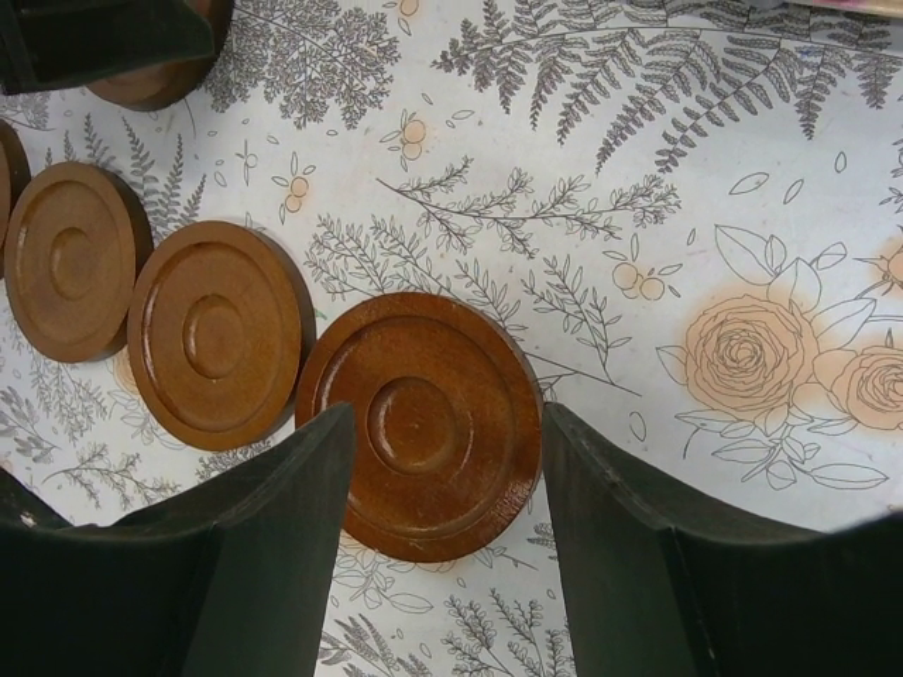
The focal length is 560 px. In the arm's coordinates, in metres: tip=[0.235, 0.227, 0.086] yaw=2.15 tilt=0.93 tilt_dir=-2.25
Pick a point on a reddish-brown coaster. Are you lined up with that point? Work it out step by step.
Reddish-brown coaster: at (438, 381)
Where the gripper would land if lowered vertically: (515, 395)
Error right in the image: about -0.033 m
Error up in the image: about 0.004 m
Image right, in the arm's axes = (cos(yaw), sin(yaw)) = (cos(2.15), sin(2.15)) = (-0.547, 0.837)
Image up, in the arm's axes = (-sin(yaw), cos(yaw)) = (-0.837, -0.547)
Move = error right * image right + error up * image up = -0.033 * (-0.547, 0.837) + 0.004 * (-0.837, -0.547) = (0.015, -0.030) m
Target = tip + move = (0.235, 0.227) + (0.015, -0.030) = (0.250, 0.197) m
Length of the move = sqrt(0.015^2 + (-0.030)^2) = 0.034 m
Lined up (within 0.02 m)? 0.034 >= 0.02, so no
